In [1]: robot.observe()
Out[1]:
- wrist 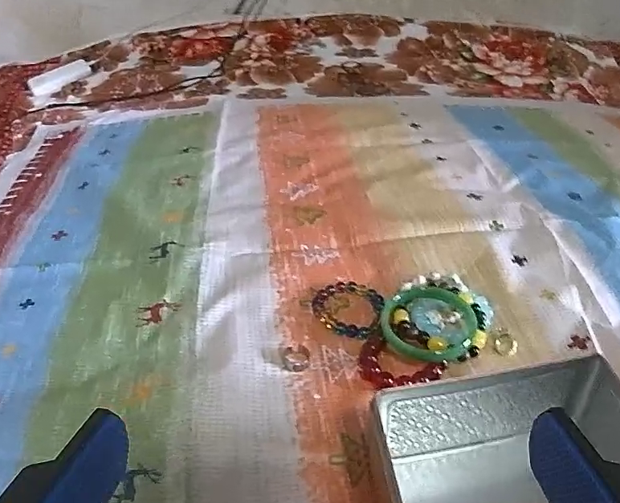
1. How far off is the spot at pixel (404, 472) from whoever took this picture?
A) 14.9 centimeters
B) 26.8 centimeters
B) 26.8 centimeters
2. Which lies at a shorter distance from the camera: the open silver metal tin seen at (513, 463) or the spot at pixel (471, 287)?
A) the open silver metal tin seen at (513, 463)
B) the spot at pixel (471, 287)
A) the open silver metal tin seen at (513, 463)
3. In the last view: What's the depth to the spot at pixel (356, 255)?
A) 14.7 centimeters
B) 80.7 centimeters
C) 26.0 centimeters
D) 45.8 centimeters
D) 45.8 centimeters
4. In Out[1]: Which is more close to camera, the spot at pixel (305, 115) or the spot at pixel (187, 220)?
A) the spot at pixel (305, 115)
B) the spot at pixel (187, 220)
B) the spot at pixel (187, 220)
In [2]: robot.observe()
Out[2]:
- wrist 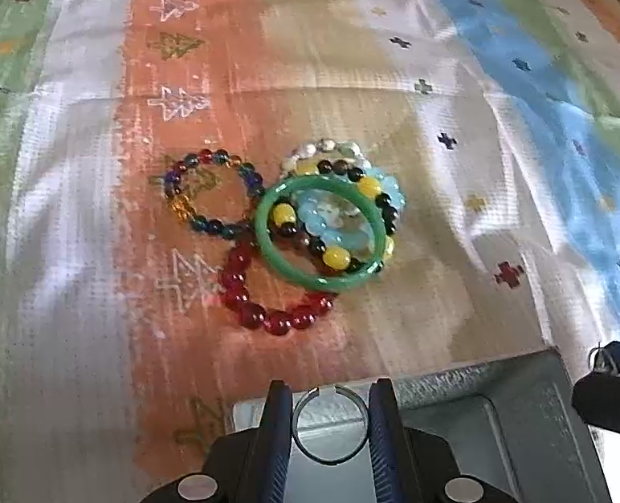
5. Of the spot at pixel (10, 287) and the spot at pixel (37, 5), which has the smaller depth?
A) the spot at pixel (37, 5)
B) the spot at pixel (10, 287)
B) the spot at pixel (10, 287)
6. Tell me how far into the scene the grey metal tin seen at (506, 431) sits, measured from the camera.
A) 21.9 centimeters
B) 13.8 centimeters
A) 21.9 centimeters
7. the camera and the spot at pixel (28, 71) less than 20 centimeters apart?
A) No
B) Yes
A) No
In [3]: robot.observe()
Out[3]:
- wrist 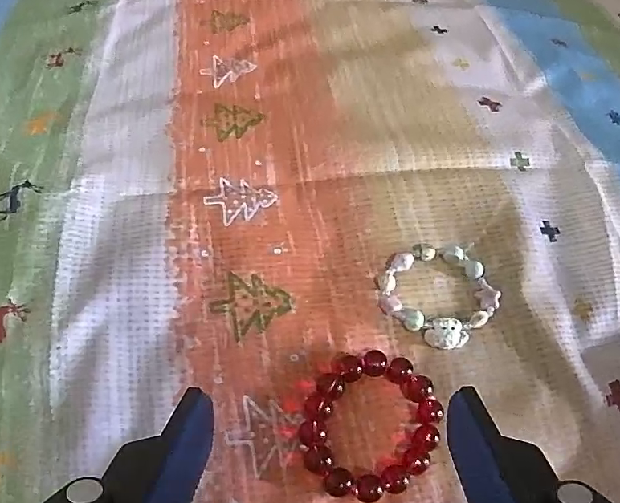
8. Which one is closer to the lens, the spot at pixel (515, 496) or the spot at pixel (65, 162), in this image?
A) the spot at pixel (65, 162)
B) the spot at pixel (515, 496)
B) the spot at pixel (515, 496)
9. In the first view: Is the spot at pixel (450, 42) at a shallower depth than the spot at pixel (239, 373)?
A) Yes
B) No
B) No
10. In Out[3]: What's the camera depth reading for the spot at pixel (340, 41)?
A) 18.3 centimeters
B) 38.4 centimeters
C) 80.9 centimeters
B) 38.4 centimeters
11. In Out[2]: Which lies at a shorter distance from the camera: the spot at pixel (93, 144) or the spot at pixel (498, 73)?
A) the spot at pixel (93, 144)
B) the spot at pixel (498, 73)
A) the spot at pixel (93, 144)
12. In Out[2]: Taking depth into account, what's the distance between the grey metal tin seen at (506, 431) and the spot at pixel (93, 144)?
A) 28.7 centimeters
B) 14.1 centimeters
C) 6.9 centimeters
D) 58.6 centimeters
A) 28.7 centimeters
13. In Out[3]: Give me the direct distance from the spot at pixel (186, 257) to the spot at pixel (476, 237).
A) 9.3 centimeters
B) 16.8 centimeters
B) 16.8 centimeters
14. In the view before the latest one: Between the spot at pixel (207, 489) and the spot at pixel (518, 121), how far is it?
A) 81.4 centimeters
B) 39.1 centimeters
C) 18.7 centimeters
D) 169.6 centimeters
B) 39.1 centimeters
